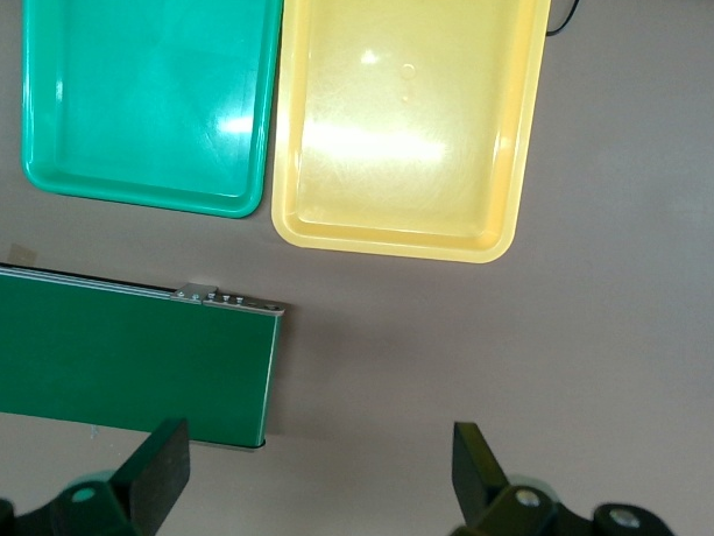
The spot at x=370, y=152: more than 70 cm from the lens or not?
No
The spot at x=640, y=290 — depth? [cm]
I'd say 53.4 cm.
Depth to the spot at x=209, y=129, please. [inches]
Estimated at 19.2 in.
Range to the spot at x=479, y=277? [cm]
About 52.5 cm.
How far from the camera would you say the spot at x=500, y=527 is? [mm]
The camera is 94 mm from the spot at x=500, y=527.
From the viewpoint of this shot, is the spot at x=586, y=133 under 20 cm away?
No
